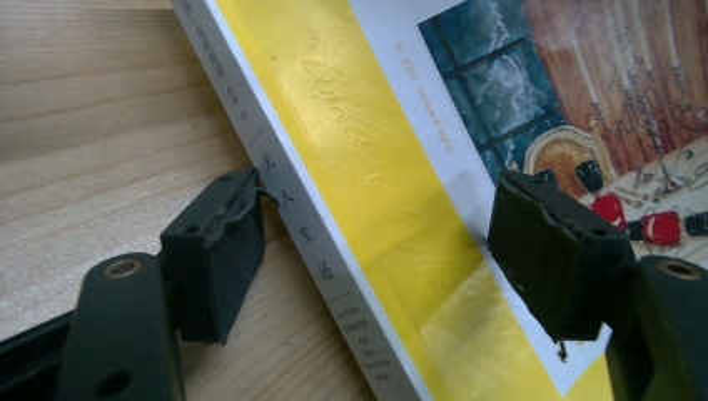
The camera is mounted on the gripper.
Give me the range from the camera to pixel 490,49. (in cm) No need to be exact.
13cm

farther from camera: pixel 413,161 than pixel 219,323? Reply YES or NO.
YES

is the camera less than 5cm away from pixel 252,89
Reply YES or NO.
NO

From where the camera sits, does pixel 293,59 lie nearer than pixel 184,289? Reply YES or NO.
NO

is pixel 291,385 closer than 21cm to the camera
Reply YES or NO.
YES

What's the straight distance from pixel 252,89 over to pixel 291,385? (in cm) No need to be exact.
7cm

